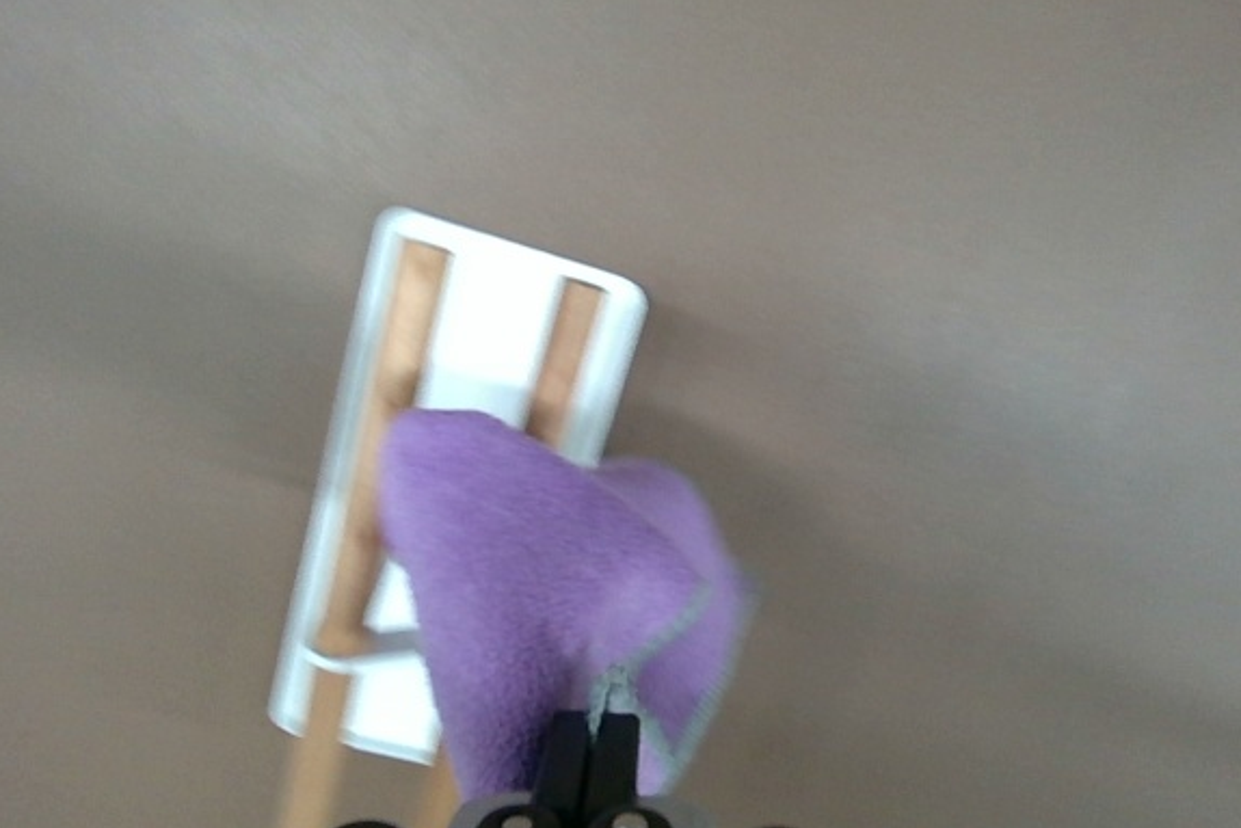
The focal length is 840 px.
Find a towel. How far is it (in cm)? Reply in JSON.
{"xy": [543, 599], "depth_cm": 17.2}
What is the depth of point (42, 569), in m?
0.358
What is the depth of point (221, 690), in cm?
38.2
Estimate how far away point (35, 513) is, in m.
0.350
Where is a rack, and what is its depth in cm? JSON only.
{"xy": [491, 327], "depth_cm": 33.9}
